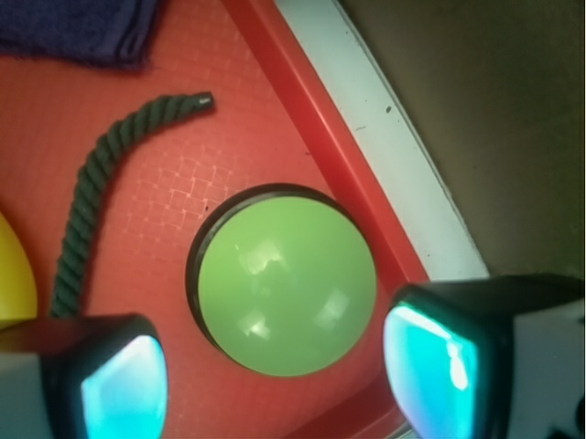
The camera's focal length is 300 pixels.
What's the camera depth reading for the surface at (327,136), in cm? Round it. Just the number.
14
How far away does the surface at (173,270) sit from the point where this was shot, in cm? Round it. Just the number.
15
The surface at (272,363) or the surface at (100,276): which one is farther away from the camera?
surface at (100,276)
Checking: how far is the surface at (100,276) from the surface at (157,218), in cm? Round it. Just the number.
4
